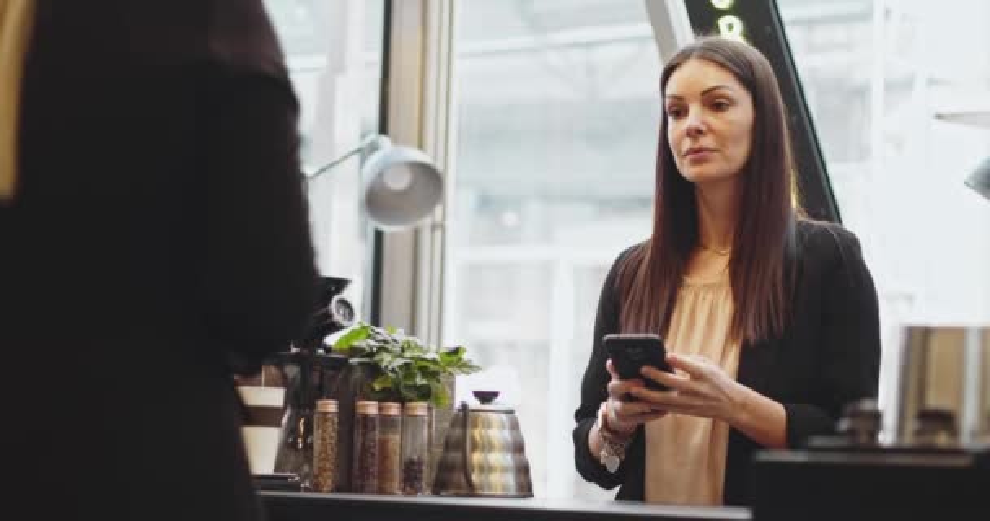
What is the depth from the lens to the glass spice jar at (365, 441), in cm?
282.0
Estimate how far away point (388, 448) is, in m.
2.80
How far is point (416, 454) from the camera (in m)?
2.82
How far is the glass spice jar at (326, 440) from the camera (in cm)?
284.2
